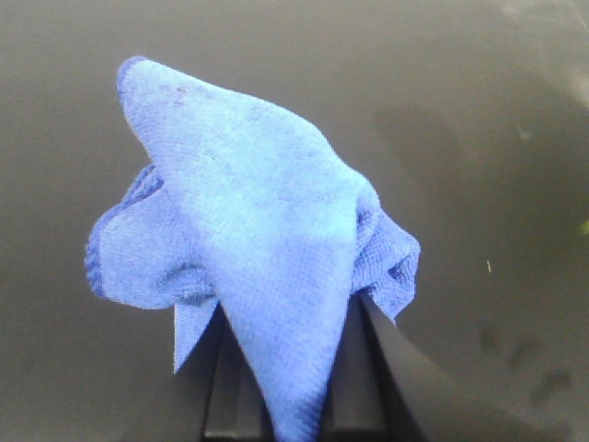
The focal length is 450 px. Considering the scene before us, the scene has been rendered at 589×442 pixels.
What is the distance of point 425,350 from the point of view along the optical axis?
34.7 cm

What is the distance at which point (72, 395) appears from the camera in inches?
11.72

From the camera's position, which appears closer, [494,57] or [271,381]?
[271,381]

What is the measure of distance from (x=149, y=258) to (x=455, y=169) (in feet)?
1.316

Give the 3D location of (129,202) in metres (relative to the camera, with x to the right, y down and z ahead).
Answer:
(-0.049, -0.001, 0.136)

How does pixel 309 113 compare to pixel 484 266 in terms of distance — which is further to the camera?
pixel 309 113

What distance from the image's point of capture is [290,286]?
0.317ft

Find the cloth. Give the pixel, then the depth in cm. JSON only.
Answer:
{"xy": [249, 230], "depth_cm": 10.5}

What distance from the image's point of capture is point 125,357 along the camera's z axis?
1.035 ft

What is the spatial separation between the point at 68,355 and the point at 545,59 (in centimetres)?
64.1

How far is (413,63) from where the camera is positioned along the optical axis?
56.5 cm

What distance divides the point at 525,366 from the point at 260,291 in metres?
0.331

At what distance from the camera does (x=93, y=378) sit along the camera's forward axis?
305 millimetres

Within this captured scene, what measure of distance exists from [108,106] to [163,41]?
119 mm

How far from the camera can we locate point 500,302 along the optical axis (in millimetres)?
380

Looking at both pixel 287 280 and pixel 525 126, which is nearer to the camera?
pixel 287 280

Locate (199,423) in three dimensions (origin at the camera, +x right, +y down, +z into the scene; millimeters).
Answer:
(-15, 34, 72)

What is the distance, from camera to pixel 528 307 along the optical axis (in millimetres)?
381
